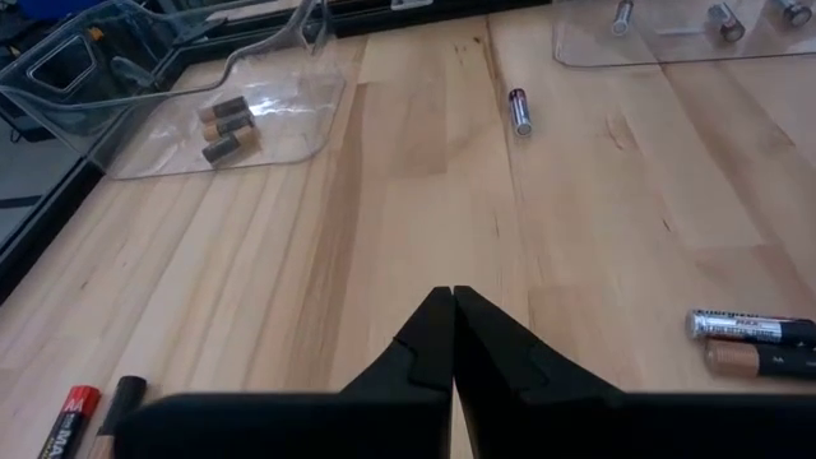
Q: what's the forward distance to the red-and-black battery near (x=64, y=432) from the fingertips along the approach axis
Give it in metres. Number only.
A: 0.072
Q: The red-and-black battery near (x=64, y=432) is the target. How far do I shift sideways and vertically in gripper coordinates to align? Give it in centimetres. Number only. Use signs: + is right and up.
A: [-19.6, -12.0]
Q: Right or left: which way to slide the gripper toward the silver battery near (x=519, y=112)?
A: right
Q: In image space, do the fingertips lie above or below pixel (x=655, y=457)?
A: Above.
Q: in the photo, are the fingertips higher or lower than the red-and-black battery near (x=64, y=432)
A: Higher.
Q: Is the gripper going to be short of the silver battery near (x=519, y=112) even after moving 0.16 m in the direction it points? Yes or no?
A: Yes.
